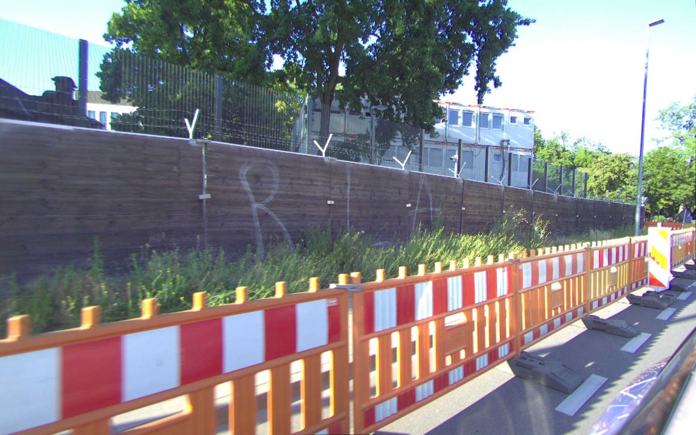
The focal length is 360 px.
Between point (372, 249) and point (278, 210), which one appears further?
point (372, 249)

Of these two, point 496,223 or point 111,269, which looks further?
point 496,223

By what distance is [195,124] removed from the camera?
552 centimetres

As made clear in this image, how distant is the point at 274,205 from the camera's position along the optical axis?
6468mm

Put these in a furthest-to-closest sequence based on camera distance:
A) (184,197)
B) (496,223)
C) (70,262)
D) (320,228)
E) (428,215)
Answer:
(496,223) > (428,215) > (320,228) > (184,197) > (70,262)

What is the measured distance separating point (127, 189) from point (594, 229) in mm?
20290

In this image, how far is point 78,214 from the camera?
15.3 feet

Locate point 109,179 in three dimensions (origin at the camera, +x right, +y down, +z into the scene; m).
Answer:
(-3.15, -0.44, 4.85)

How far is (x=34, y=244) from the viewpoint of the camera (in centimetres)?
437

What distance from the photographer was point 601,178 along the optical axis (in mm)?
38232

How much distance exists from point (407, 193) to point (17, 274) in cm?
719

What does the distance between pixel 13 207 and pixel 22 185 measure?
0.27m

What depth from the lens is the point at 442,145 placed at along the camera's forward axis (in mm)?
25314

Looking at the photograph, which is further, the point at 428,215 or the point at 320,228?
the point at 428,215

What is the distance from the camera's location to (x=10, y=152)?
13.8ft

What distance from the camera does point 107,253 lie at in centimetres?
488

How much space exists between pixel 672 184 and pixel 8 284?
71.9 meters

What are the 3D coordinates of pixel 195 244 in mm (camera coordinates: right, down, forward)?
(-2293, 460, 5587)

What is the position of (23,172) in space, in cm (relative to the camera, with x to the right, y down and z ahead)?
(-382, -47, 429)

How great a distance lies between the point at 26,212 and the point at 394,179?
6607 mm

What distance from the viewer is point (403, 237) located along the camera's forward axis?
877cm

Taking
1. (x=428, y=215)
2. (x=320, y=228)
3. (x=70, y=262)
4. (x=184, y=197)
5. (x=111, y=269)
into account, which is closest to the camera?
(x=70, y=262)

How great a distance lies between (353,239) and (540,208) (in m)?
10.2
